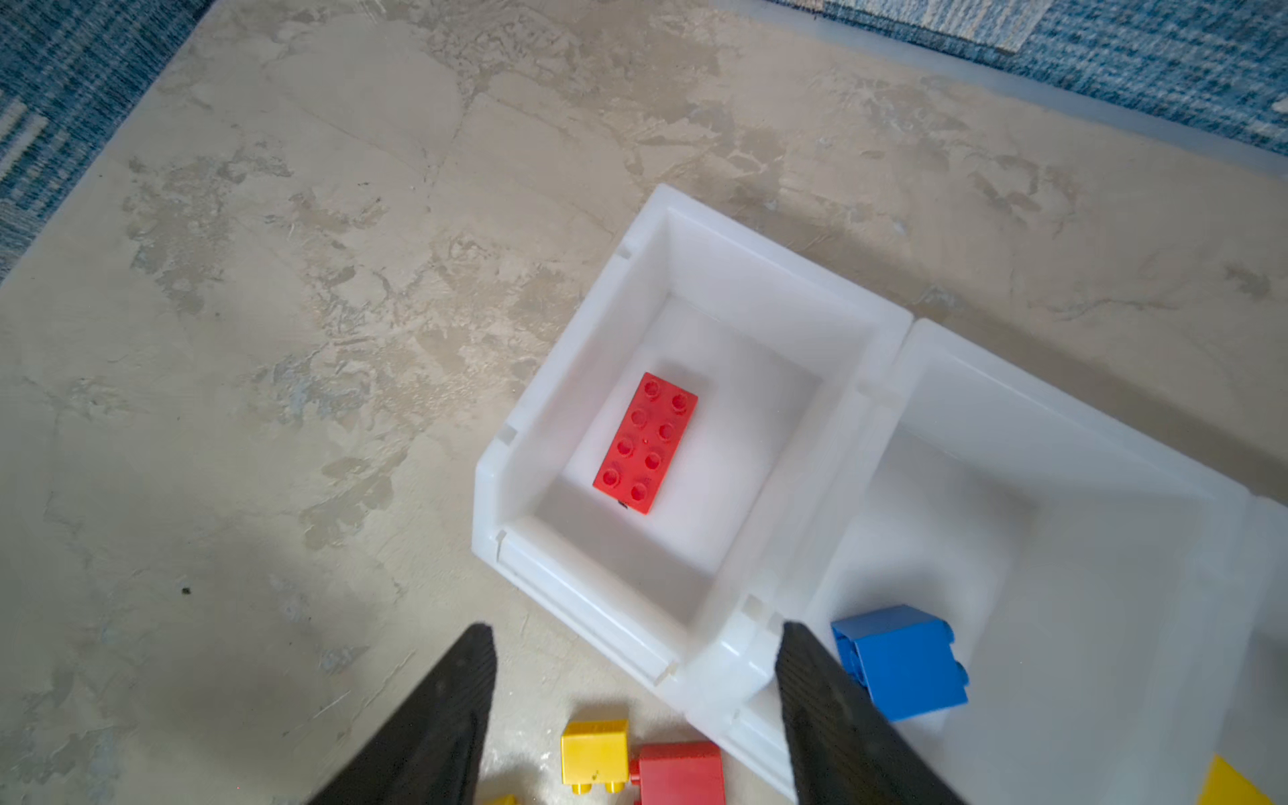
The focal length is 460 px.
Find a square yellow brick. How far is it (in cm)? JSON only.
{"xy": [592, 744], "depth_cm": 21.4}
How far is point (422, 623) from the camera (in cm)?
24.7
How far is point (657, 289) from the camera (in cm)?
24.3
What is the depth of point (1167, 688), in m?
0.15
